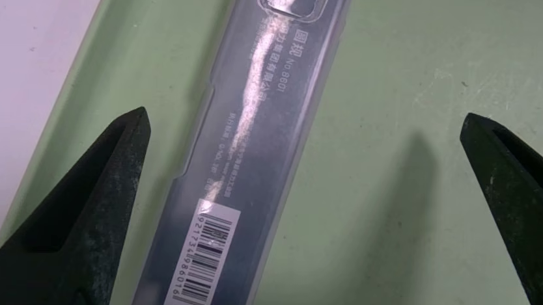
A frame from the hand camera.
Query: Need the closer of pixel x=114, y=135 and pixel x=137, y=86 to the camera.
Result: Pixel x=114, y=135
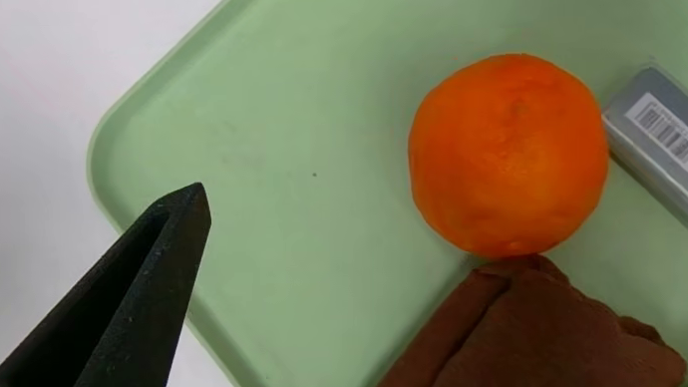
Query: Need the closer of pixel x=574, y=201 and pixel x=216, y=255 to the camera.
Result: Pixel x=574, y=201
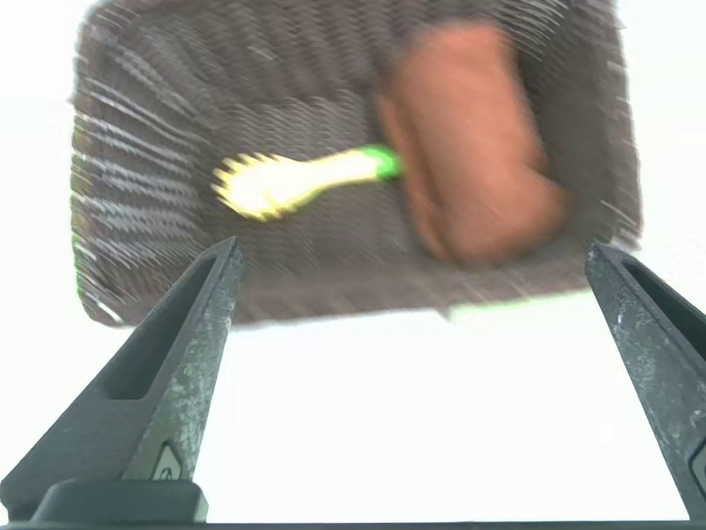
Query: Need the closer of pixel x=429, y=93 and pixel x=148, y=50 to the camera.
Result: Pixel x=429, y=93
